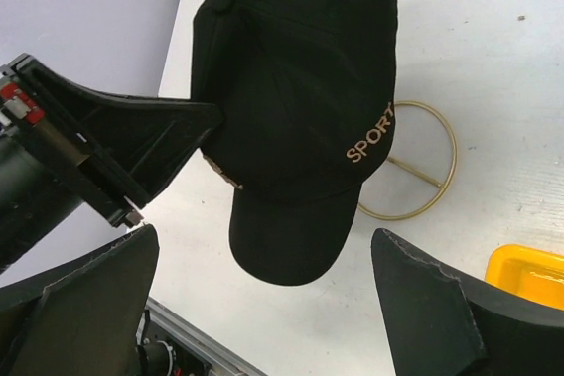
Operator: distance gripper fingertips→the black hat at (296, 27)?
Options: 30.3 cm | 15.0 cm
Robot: 15.0 cm
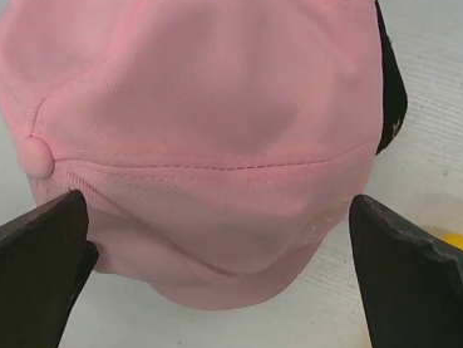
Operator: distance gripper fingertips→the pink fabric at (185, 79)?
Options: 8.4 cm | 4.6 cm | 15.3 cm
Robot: 4.6 cm
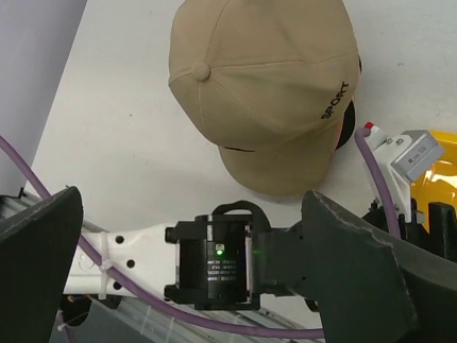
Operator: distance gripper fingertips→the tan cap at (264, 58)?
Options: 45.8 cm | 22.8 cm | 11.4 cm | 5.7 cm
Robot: 22.8 cm
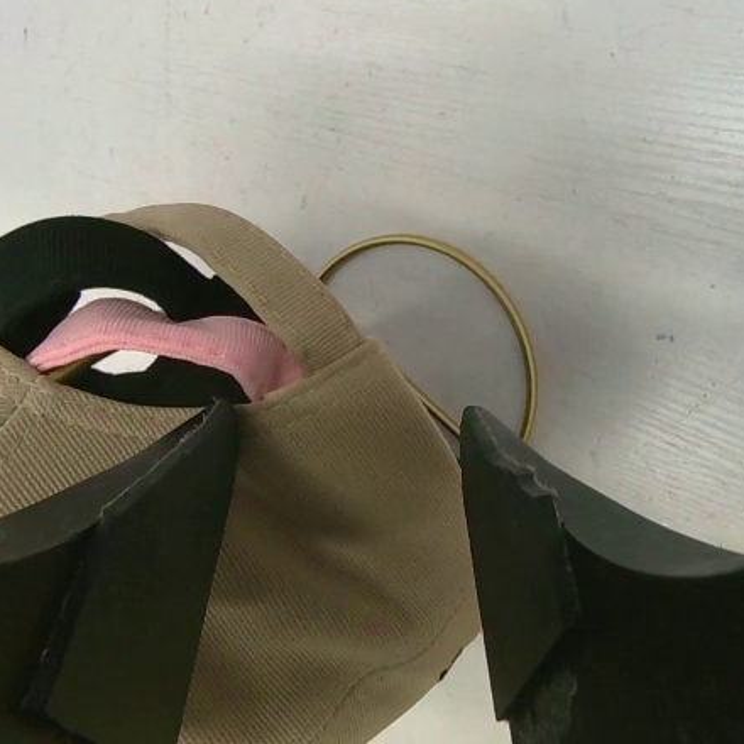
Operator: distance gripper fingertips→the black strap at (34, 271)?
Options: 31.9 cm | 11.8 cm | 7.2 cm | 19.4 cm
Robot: 7.2 cm
